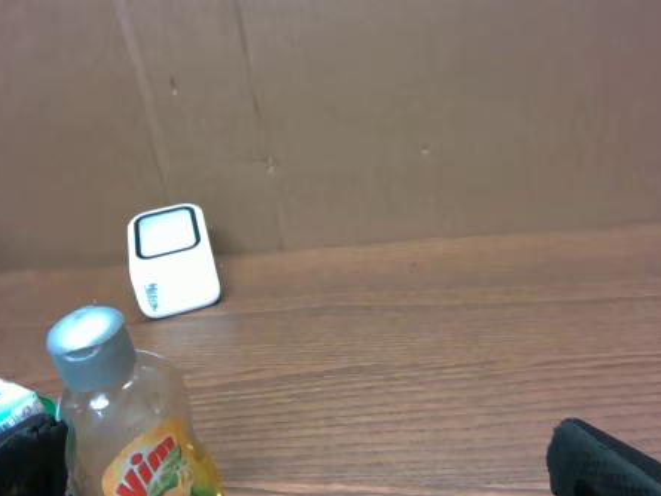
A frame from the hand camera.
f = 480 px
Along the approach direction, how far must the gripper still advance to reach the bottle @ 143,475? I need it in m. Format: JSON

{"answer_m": 0.083}

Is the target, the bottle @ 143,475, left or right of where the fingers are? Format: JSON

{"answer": "left"}

